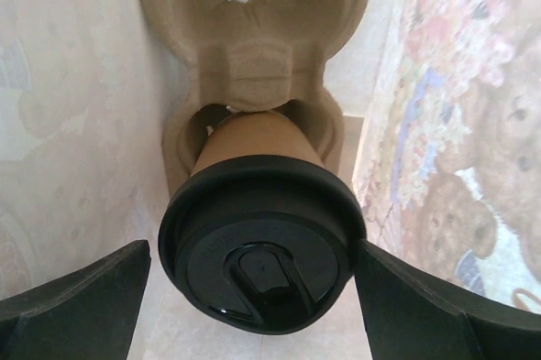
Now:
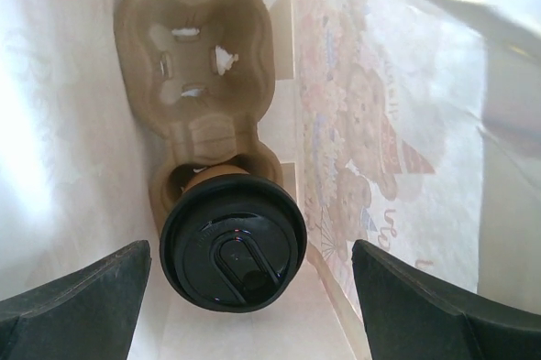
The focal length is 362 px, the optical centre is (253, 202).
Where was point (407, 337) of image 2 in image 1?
on the gripper
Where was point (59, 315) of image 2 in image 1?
on the gripper
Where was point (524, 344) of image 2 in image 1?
on the gripper
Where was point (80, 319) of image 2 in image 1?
on the gripper
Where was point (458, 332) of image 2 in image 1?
on the gripper
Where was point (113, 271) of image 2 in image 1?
on the gripper
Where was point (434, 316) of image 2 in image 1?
on the gripper
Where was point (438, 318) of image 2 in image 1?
on the gripper
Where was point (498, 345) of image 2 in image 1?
on the gripper
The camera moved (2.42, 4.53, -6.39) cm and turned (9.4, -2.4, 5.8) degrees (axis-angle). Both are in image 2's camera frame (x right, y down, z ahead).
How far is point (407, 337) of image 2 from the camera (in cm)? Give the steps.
In image 1: it moves with the camera, so can't triangulate
Depth ≈ 9.6 cm
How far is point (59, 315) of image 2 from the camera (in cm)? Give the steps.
In image 1: it moves with the camera, so can't triangulate
Depth ≈ 8.2 cm
